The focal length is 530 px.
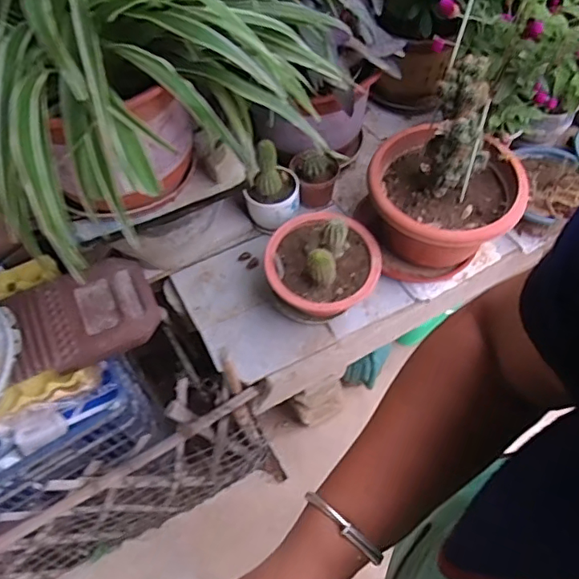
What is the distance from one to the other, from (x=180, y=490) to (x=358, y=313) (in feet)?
1.739

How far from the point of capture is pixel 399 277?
1.037m

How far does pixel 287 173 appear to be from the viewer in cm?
106.5

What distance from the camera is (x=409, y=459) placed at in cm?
31.8

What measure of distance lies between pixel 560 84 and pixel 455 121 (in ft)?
1.320

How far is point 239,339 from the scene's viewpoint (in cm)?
98.3

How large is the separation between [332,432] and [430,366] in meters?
1.010

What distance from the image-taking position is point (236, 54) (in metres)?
0.621

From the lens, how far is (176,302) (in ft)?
3.470

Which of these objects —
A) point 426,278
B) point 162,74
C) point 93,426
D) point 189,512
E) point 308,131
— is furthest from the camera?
point 189,512

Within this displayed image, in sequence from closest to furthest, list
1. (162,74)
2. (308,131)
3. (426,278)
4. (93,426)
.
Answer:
(162,74) → (308,131) → (93,426) → (426,278)

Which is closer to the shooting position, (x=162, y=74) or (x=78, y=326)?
(x=162, y=74)

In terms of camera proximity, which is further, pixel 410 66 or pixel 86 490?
pixel 410 66

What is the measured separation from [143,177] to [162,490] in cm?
74.0

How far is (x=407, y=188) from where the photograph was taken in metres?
0.984

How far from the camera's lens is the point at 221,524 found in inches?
47.11

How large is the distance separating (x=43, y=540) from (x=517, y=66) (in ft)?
4.203

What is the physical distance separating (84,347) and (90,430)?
141mm

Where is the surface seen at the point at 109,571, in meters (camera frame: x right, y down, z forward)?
(-0.398, 0.623, 1.165)

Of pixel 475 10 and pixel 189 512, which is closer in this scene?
pixel 475 10

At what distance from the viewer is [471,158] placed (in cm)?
86.4

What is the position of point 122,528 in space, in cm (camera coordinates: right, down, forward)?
(-36.8, 52.5, 115.8)

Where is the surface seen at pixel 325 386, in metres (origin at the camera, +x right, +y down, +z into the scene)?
(0.083, 0.219, 1.196)
